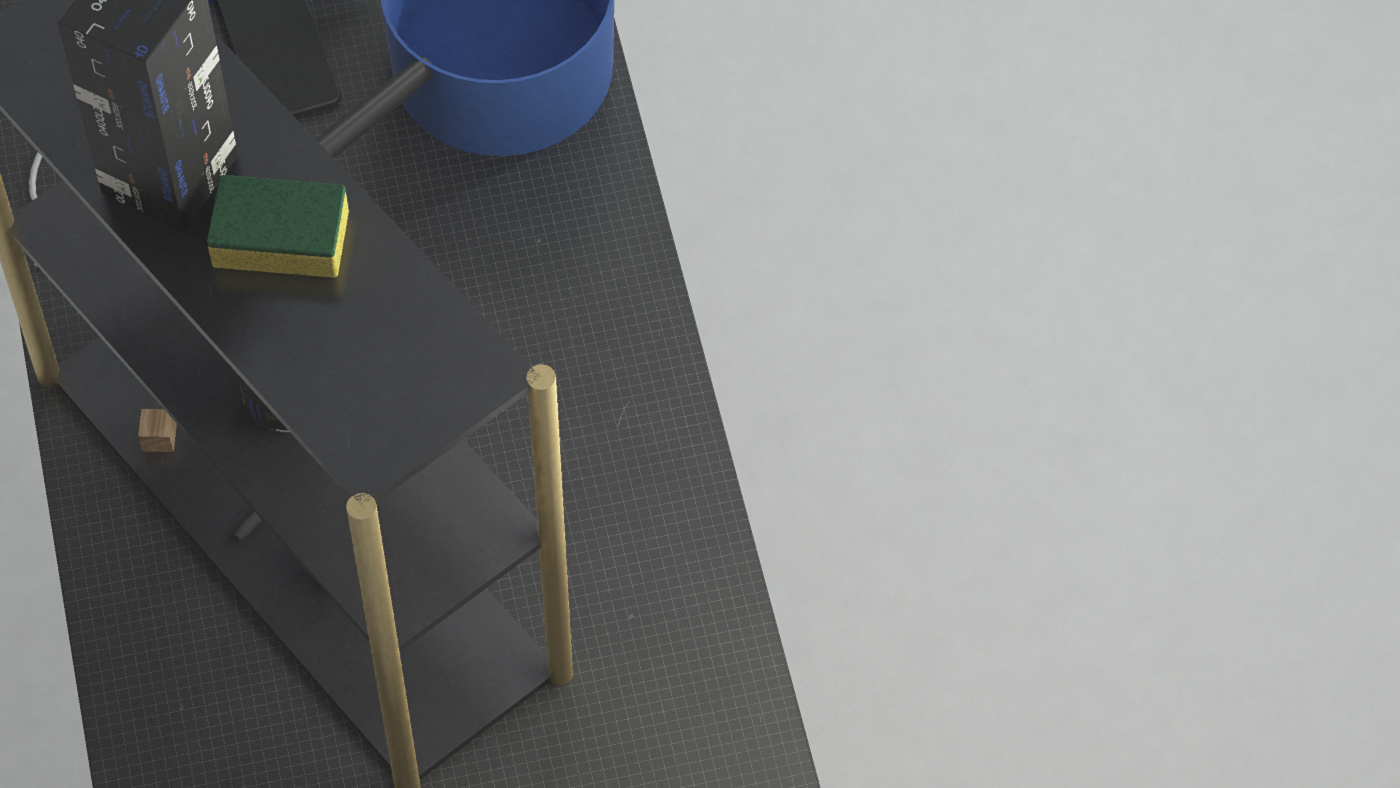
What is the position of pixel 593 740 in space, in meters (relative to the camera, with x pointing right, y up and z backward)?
(-0.084, -0.274, -2.787)

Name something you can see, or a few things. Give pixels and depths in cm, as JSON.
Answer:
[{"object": "cube", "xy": [157, 431], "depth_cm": 288.3}]

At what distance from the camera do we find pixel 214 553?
2.86 metres

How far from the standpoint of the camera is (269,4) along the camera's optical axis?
10.258ft

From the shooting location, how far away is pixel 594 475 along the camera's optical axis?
9.529ft

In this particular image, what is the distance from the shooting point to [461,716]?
2787mm

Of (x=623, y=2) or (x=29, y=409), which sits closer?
(x=29, y=409)

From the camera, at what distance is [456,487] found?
8.608ft

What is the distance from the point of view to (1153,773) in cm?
367.1

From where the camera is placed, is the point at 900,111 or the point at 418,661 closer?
the point at 418,661

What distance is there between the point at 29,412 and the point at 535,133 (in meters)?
1.05

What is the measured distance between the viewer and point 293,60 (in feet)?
10.16

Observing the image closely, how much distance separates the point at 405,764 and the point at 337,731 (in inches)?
4.30

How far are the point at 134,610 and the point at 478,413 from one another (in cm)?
57.0

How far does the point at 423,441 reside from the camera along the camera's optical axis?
2.38m

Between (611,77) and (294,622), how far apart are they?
0.59 m

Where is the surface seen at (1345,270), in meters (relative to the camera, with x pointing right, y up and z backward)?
(0.727, 0.139, -3.976)

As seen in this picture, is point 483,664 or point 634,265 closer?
point 483,664
